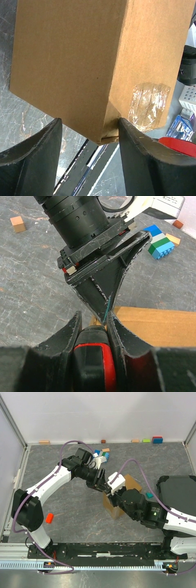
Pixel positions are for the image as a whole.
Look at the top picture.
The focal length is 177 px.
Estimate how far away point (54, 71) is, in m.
0.168
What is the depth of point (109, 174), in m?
0.507
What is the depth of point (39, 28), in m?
0.184
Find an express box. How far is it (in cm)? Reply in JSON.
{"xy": [79, 61], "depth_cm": 14.5}
